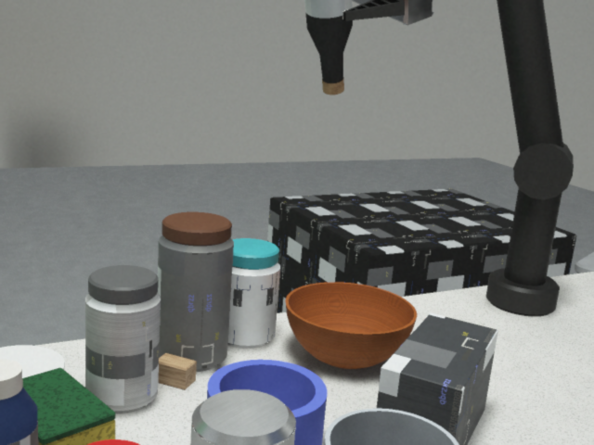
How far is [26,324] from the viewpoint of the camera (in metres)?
2.520

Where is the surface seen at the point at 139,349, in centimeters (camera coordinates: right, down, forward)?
(-12.8, 10.3, 58.3)

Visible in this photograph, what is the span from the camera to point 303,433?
0.533m

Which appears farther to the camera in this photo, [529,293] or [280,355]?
[529,293]

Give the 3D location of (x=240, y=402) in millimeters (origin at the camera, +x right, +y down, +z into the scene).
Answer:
(-29, 94, 372)

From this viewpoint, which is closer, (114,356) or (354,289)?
(114,356)

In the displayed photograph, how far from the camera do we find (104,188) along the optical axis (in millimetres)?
4448

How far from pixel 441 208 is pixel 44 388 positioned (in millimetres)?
1589

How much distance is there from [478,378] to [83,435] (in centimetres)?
31.1

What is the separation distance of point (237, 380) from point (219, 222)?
15.0 cm

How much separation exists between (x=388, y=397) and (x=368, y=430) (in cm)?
7.4

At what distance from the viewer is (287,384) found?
0.601m

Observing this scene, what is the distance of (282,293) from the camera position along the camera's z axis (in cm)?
196.7

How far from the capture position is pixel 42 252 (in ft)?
10.629

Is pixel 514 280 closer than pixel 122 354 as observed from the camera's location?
No

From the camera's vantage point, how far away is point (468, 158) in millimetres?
6564

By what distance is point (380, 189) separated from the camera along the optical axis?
16.552 feet
